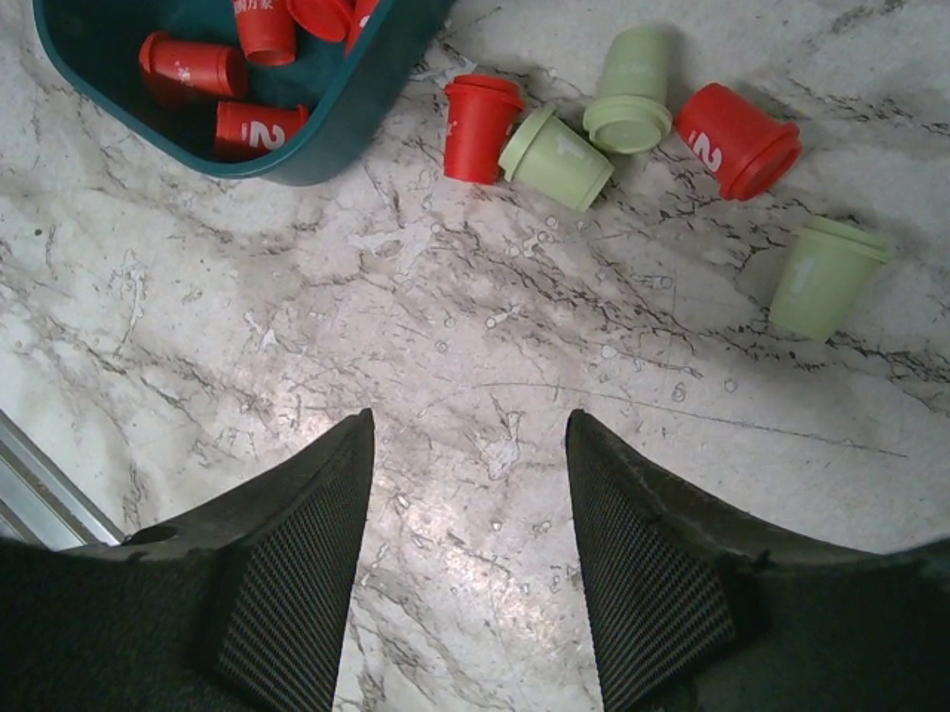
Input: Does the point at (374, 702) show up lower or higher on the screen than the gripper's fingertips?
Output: The point at (374, 702) is lower in the picture.
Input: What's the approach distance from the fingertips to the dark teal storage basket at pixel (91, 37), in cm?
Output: About 21.2 cm along the axis.
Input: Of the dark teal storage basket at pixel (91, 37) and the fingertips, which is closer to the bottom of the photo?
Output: The fingertips are nearer the bottom of the photo than the dark teal storage basket at pixel (91, 37).
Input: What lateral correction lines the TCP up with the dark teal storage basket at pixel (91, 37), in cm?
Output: Just about 17.9 cm to the left.
